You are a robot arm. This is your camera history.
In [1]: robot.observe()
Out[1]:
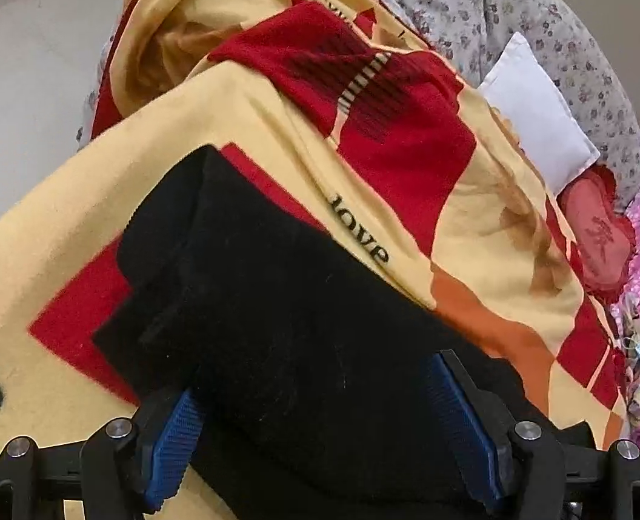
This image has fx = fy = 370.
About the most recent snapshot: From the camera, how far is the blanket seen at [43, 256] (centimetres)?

12.3 cm

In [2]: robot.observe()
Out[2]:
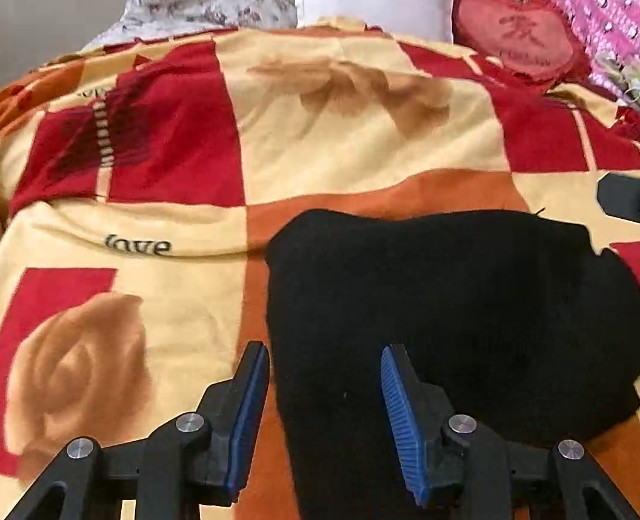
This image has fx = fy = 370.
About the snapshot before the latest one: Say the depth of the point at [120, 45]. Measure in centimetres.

32.2 cm

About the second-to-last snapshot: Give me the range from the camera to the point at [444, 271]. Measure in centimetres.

31.2 cm

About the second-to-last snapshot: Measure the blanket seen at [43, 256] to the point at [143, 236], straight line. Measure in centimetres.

4.5 cm

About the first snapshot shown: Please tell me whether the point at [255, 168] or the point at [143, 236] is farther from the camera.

The point at [255, 168]

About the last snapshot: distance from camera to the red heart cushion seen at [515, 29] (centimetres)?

71.7 cm

